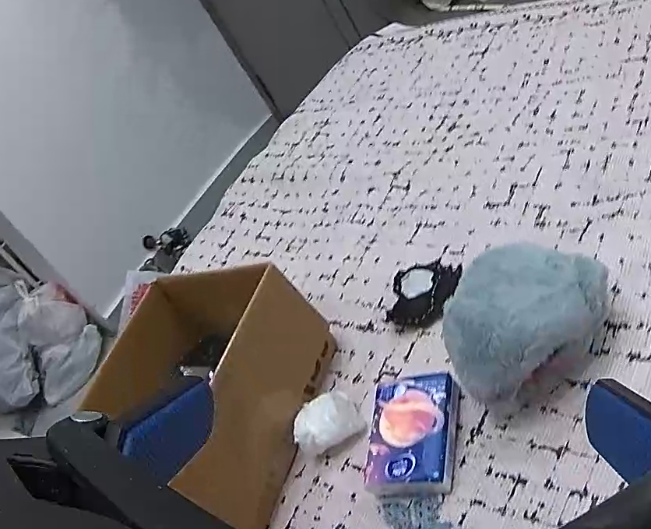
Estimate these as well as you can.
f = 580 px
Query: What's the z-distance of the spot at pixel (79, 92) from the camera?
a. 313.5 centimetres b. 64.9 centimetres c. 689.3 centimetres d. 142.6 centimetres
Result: d
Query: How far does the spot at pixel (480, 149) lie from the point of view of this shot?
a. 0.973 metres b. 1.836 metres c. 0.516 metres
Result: c
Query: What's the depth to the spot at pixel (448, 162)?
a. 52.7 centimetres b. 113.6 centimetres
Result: a
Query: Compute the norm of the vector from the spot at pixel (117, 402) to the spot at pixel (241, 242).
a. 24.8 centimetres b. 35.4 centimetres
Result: a
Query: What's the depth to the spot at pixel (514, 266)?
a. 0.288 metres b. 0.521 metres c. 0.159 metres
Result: a
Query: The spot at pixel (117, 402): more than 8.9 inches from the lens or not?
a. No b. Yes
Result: b
